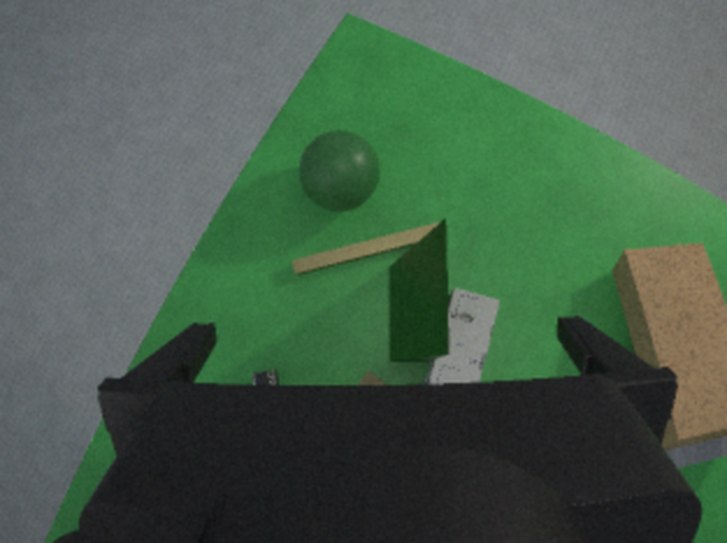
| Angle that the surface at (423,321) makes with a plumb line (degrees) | 12 |
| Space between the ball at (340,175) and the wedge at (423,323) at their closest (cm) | 5.3 |
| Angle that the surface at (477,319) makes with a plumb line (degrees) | 90 |
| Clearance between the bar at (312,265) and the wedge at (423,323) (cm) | 1.2 |
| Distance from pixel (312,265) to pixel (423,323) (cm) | 13.7 |
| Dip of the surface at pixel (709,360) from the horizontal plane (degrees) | 20 |
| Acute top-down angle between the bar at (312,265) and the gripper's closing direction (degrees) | 14 |
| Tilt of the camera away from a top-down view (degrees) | 11 |
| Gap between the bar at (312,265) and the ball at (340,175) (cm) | 2.8 |
